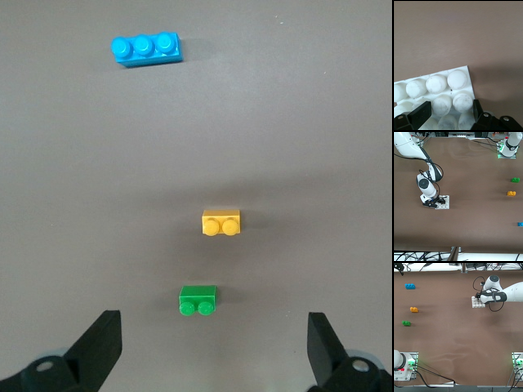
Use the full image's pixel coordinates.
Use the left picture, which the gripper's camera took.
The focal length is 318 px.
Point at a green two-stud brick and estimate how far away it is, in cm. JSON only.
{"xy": [198, 300], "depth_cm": 55.0}
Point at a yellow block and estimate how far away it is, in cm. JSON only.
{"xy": [221, 223], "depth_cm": 51.7}
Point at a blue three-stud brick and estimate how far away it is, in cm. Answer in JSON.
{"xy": [145, 47], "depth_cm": 44.3}
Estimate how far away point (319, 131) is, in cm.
52.4
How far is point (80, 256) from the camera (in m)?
0.565
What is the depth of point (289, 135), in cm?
52.4
